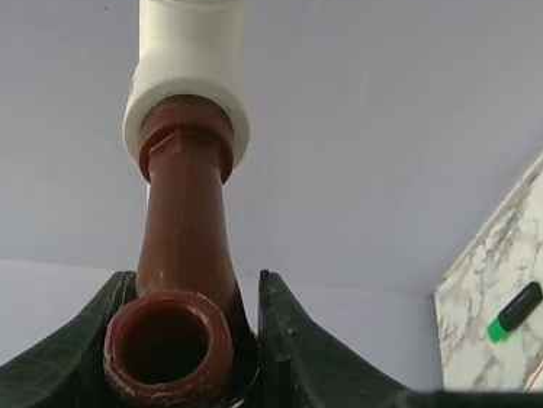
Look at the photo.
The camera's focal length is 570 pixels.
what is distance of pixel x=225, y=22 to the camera 0.178 meters
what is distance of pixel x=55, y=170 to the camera 0.731 meters
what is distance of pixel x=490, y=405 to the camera 0.034 meters
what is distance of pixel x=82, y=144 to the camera 0.683 meters
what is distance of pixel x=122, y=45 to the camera 0.553 meters
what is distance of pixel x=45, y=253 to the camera 0.925 meters
